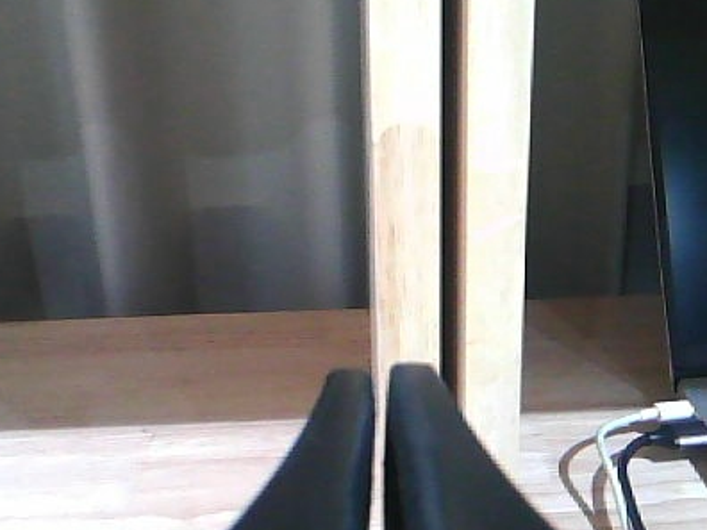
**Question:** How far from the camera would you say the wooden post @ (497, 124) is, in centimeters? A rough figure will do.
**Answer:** 23 cm

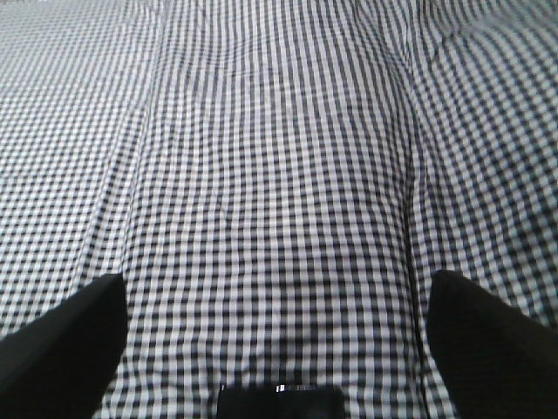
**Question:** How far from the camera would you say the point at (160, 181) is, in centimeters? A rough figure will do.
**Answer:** 80 cm

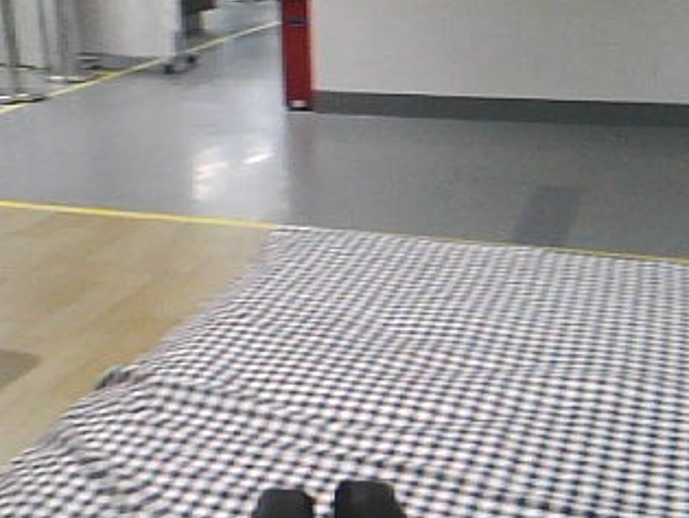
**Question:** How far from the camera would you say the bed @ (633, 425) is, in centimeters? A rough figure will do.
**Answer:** 115 cm

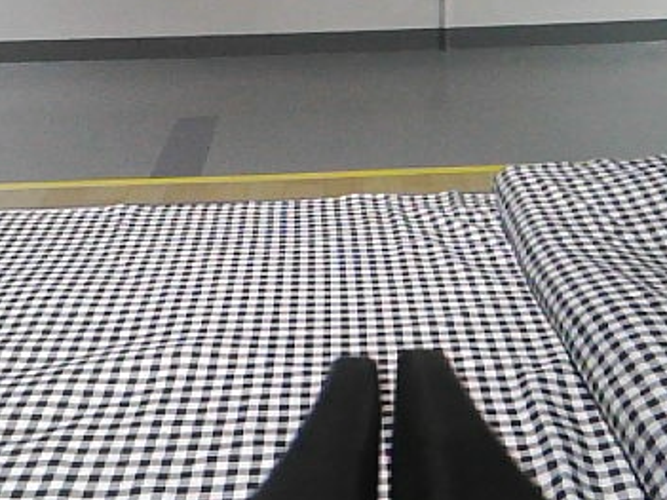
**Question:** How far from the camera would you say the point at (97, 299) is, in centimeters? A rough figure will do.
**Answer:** 122 cm

